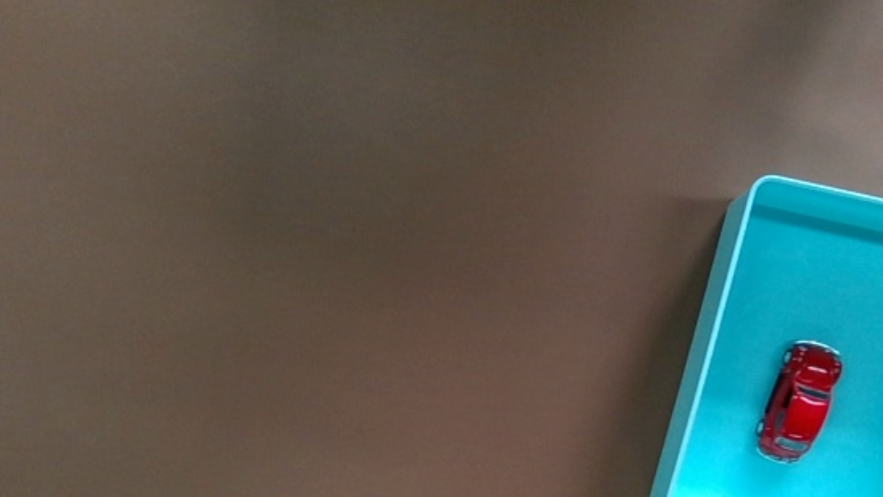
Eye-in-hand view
<question>How wide should I open the fingers to get around the toy (metres)?</question>
<answer>roughly 0.046 m</answer>
<question>Guess how far the toy is from the lens. Use metres.</question>
<answer>roughly 0.501 m</answer>
<question>how long is the toy actually, not in the image
Use metres.</question>
<answer>roughly 0.102 m</answer>
